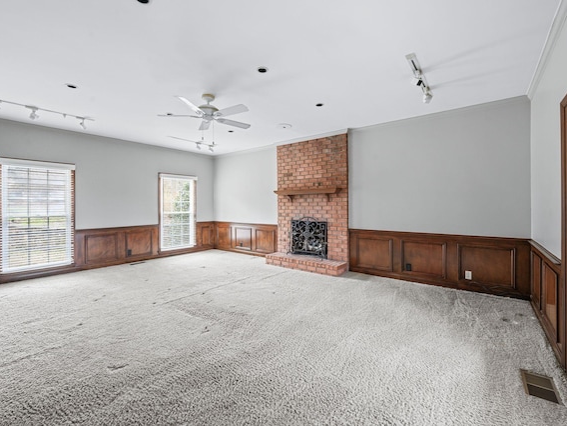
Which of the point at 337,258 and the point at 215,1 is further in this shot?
the point at 337,258

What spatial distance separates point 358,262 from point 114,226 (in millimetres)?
5189

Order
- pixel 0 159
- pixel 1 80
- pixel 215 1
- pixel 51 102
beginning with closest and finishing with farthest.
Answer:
pixel 215 1
pixel 1 80
pixel 51 102
pixel 0 159

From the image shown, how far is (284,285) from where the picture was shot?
15.0 feet

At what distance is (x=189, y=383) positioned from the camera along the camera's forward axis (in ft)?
6.81

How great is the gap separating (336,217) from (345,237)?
1.42 feet

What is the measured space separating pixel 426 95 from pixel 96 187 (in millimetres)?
6146

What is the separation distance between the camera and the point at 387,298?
12.9 feet

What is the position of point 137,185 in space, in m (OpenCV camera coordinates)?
(-3.35, -0.63, 6.45)

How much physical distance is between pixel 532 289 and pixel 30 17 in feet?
19.4

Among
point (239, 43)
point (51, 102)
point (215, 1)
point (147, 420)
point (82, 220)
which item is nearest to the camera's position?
point (147, 420)

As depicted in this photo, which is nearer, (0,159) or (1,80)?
(1,80)

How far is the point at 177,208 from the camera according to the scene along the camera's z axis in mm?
7370

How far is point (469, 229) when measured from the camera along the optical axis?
4.26 m

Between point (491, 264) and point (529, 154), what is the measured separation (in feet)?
5.19

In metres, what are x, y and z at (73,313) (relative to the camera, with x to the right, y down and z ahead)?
(-2.57, 1.22, 3.44)

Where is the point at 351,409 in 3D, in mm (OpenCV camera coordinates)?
(439, 1258, 1811)

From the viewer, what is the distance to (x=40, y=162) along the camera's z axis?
16.6ft

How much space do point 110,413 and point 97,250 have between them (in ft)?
16.2

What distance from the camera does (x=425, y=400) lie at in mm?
1894

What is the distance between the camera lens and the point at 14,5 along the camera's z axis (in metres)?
2.03

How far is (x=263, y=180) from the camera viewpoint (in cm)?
697

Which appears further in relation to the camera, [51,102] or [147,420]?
[51,102]
